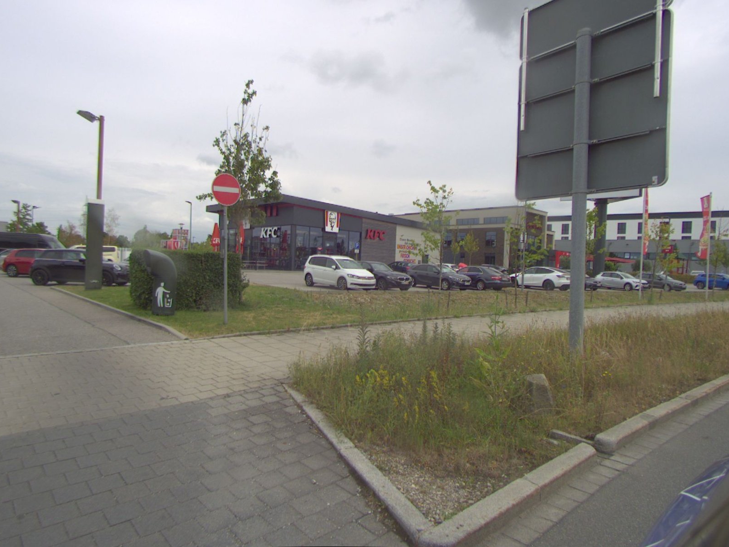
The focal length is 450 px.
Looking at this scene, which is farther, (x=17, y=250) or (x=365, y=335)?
(x=17, y=250)

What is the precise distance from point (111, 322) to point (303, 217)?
33199mm

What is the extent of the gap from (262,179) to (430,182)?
714cm

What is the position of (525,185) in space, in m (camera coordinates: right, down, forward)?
(3.08, -1.64, 8.95)

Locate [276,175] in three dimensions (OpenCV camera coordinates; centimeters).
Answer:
(-242, -260, 1224)

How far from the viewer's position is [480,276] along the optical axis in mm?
28101

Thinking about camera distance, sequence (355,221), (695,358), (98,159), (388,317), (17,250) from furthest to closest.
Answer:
(355,221), (17,250), (98,159), (388,317), (695,358)

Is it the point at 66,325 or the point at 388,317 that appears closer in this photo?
the point at 66,325

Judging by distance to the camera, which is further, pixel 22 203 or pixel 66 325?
pixel 22 203

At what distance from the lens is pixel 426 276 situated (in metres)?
27.5

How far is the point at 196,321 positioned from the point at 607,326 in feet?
28.9

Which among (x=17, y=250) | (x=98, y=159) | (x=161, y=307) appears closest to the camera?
(x=161, y=307)

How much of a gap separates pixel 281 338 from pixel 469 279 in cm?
2028

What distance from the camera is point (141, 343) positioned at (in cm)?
669

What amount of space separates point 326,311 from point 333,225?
32298mm

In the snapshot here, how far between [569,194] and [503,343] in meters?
3.05

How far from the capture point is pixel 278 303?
1232cm

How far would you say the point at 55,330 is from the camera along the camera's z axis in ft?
23.9

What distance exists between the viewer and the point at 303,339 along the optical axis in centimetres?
774

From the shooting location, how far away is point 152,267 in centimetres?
921

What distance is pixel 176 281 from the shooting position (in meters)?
9.61

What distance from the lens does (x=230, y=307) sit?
1127 centimetres

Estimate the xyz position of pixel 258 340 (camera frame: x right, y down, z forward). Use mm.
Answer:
(-1774, 1079, 7442)
